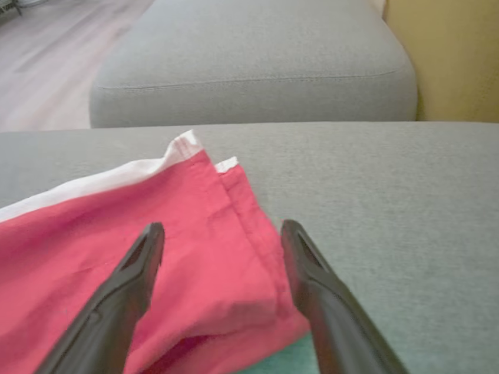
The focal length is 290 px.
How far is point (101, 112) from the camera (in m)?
0.505
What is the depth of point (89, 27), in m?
1.921
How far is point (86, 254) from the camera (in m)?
0.174
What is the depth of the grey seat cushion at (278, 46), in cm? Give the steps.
Actual size ≈ 50.0 cm
Opposite edges: (113, 50), (398, 44)
Size in the image = √((398 - 113)² + (50 - 44)²) = 285 px
Distance from the camera = focal length · actual size / size in the image = 290 · 50.0 / 285 = 50.9 cm
